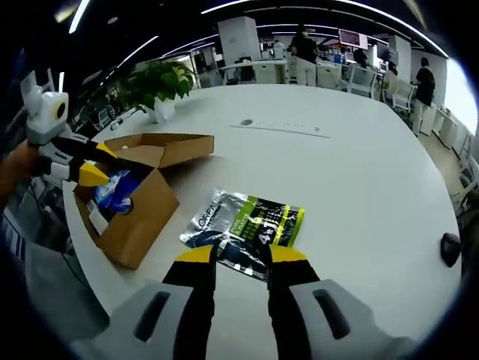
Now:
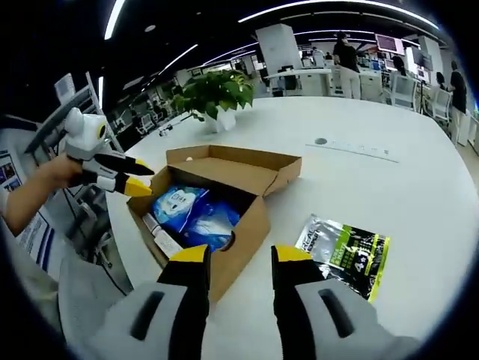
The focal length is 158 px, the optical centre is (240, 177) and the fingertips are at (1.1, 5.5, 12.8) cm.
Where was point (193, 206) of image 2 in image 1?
[117, 185]
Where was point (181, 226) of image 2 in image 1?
[108, 203]
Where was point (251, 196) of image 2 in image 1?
[151, 168]
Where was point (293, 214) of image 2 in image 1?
[203, 188]
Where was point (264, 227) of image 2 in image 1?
[168, 198]
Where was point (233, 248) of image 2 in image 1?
[133, 212]
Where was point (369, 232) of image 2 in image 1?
[278, 204]
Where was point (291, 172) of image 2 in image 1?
[196, 149]
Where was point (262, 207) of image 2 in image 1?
[160, 178]
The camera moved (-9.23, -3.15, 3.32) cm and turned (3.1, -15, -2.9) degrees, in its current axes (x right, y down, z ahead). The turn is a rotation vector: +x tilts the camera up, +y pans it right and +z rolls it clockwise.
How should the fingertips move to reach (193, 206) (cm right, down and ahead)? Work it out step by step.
Match in image 1: (117, 185)
Lens distortion: too large to triangulate
Depth ≈ 27.2 cm
Right of the camera ≈ -8.3 cm
Down from the camera ≈ 5.2 cm
From the fingertips = (right, down, depth) − fingertips = (-8.3, 5.2, 27.2) − (1.1, 5.5, 12.8) = (-9.4, -0.3, 14.4) cm
Between the fingers? no
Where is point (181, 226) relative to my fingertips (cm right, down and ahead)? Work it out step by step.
Match in image 1: (108, 203)
Lens distortion: large, but it has little effect on this depth
With the camera's turn undone = (108, 203) rotated by (-3.1, 15, 2.9) degrees = (165, 202)
Shift in y = 202 − 226 = -24 px
Pixels from centre = 202 − 177 = 25 px
Depth = (focal length × move down − pixels from centre × move ahead) / shift = (158 × (-3.15) − 25 × 3.32) / (-24) = (-497.7 − 83) / (-24) = -580.7 / (-24) = 24.2 cm
Right of the camera ≈ -9.8 cm
Down from the camera ≈ 8.1 cm
From the fingertips = (right, down, depth) − fingertips = (-9.8, 8.1, 24.2) − (1.1, 5.5, 12.8) = (-10.9, 2.6, 11.4) cm
Between the fingers? no
